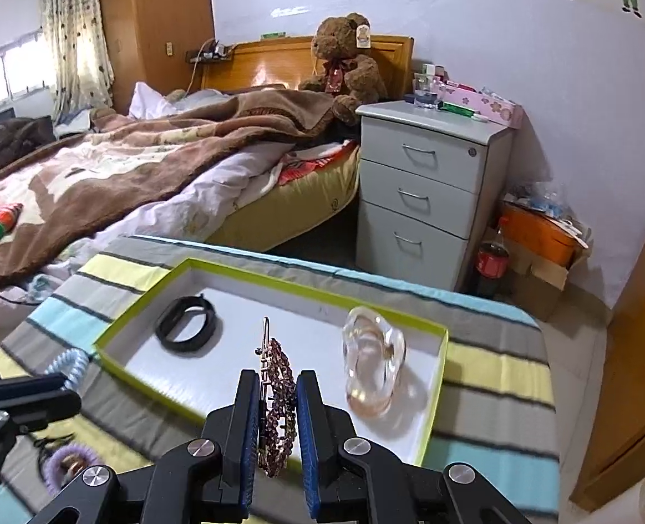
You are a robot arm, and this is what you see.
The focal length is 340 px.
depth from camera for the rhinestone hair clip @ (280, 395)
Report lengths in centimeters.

11.4

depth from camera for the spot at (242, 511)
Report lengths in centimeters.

6.0

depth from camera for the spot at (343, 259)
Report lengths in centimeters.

129.5

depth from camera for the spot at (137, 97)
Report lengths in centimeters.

167.8

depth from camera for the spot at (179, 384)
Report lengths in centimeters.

25.4

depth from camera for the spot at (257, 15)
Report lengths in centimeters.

159.5

